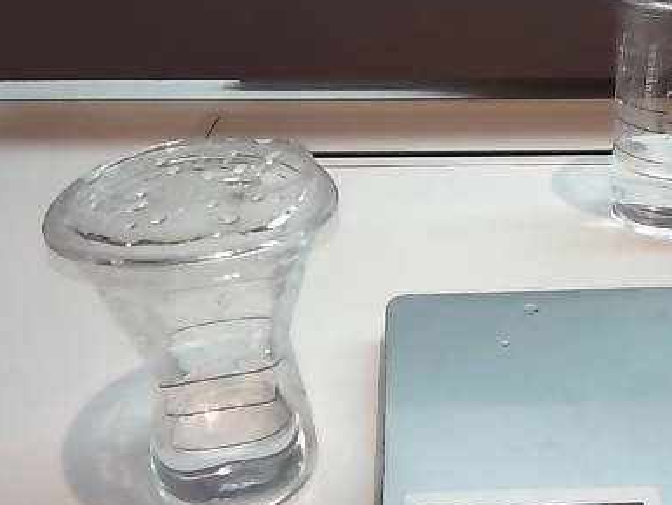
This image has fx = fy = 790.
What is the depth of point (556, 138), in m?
0.64
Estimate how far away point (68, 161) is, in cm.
59.2
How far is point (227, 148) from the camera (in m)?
0.29
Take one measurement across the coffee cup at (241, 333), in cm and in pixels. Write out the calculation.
Real size ~ 14.1 cm
Edges: (160, 145), (305, 478)
Apparent size = sqrt((305 - 160)**2 + (478 - 145)**2) = 363 px
